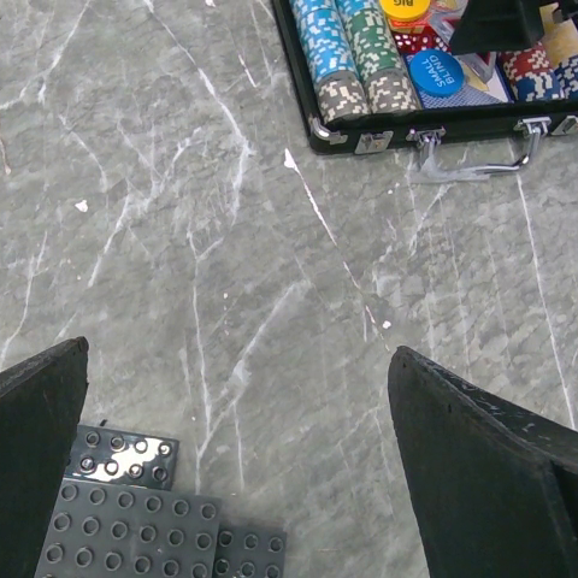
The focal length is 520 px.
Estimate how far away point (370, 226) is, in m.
0.438
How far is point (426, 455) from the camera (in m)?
0.117
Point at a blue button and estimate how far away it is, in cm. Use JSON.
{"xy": [434, 66], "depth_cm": 46.3}
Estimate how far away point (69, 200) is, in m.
0.414
